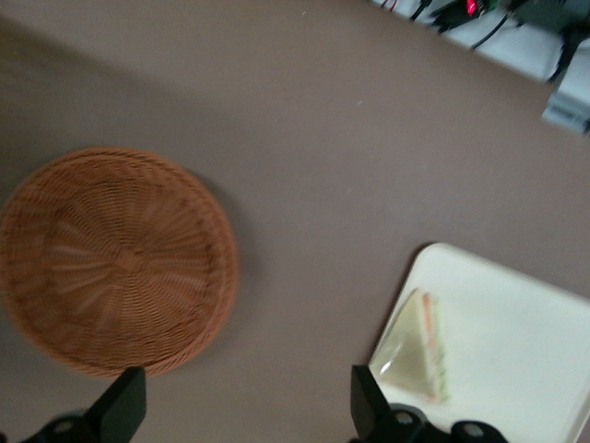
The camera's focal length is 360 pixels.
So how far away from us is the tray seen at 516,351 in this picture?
~0.556 m.

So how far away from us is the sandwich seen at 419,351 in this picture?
~0.542 m.

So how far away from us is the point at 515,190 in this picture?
~0.528 m.

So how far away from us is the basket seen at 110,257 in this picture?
~0.477 m.

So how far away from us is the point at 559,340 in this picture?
~0.560 m.

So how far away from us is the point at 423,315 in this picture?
~0.536 m.

